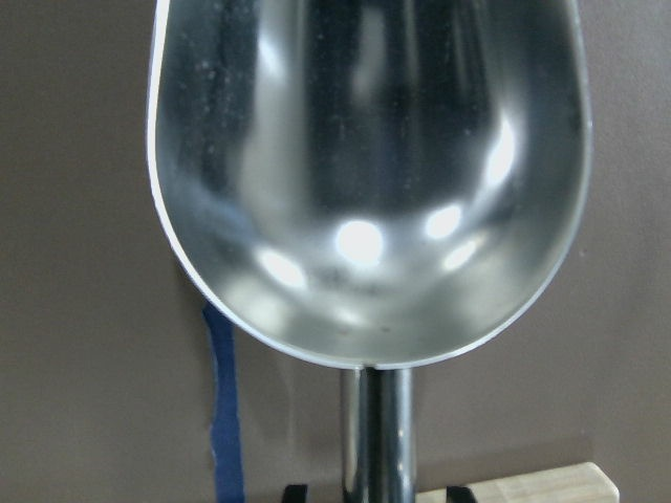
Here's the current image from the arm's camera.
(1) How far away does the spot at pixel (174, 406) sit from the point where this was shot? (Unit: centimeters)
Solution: Approximately 16.1cm.
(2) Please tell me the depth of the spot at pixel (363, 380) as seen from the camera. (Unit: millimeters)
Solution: Its depth is about 120mm.
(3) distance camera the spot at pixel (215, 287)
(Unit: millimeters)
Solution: I'd say 116mm.
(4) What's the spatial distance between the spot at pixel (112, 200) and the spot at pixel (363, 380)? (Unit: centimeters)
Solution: Roughly 8.9cm.
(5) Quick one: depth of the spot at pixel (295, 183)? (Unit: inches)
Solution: I'd say 5.2in.
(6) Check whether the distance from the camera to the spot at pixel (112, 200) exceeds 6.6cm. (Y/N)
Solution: Y
